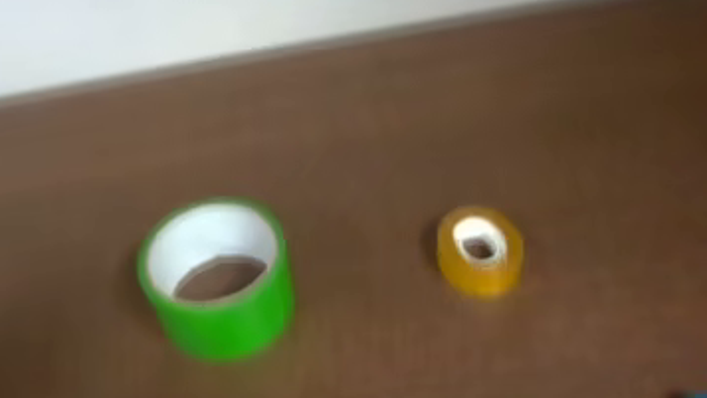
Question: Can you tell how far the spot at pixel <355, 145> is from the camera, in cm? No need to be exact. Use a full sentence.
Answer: Looking through the camera, the spot at pixel <355, 145> is about 52 cm away.

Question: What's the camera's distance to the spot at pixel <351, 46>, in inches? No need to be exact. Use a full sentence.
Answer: The spot at pixel <351, 46> is at a depth of 25 in.

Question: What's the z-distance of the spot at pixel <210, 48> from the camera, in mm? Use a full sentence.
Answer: The range from the camera to the spot at pixel <210, 48> is 623 mm.

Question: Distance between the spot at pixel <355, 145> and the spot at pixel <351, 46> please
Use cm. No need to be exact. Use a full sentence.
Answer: The estimated distance from the spot at pixel <351, 46> to the spot at pixel <355, 145> is 15 cm.

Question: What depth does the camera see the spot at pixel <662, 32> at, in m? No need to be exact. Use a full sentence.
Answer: Measured from the camera, the spot at pixel <662, 32> is 0.61 m away.

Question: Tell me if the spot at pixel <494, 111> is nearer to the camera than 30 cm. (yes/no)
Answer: No

